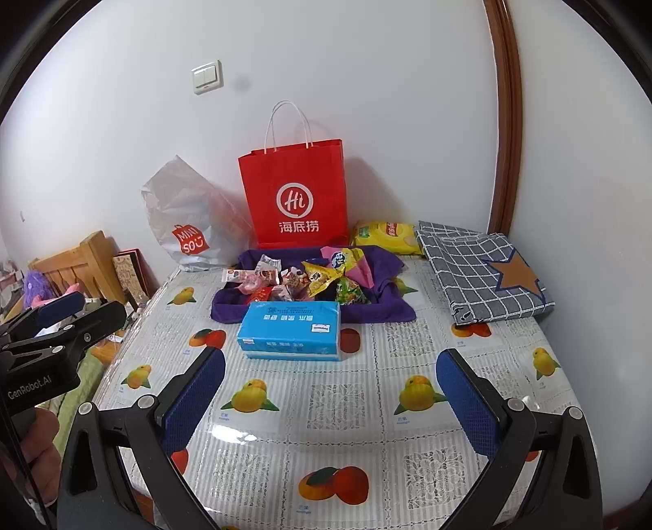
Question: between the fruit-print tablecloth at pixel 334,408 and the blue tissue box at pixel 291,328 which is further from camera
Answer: The blue tissue box.

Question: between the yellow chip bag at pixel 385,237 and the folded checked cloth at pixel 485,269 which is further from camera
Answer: The yellow chip bag.

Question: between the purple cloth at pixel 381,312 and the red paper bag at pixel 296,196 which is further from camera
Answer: The red paper bag.

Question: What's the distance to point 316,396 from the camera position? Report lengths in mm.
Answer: 328 millimetres.

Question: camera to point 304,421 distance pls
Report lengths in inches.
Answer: 11.5 inches.

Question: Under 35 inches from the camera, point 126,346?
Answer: Yep.

